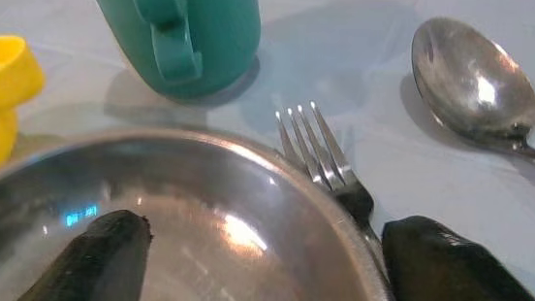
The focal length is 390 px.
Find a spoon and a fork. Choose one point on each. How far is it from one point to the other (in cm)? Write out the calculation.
Spoon: pixel (478, 93), depth ≈ 14.7 cm
Fork: pixel (330, 171), depth ≈ 15.2 cm
Gap across the image ≈ 6.1 cm
Depth gap = 15.2 − 14.7 = 0.5 cm
Total distance = √(gap across the image² + depth gap²) = √(6.1² + 0.5²) = 6.1 cm
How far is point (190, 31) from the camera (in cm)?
15.4
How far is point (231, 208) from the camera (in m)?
0.14
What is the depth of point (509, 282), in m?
0.07
